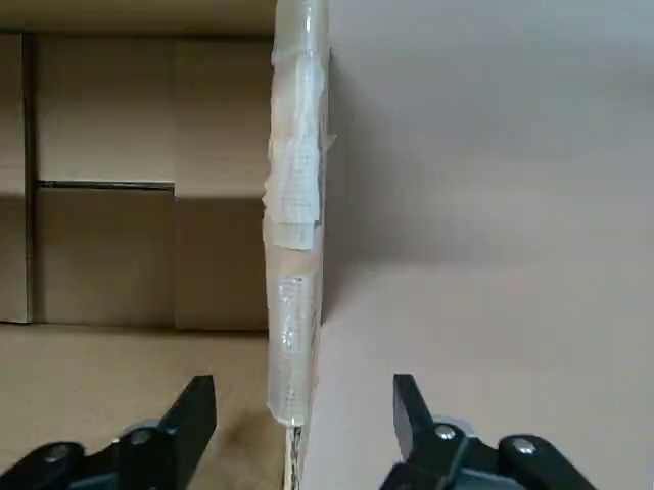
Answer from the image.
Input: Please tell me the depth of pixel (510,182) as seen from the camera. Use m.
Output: 0.306
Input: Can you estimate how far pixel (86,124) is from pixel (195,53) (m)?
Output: 0.102
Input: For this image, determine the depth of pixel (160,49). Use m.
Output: 0.301
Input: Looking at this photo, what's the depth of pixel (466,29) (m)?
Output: 0.297
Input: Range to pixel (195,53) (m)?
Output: 0.300
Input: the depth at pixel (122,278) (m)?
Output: 0.315
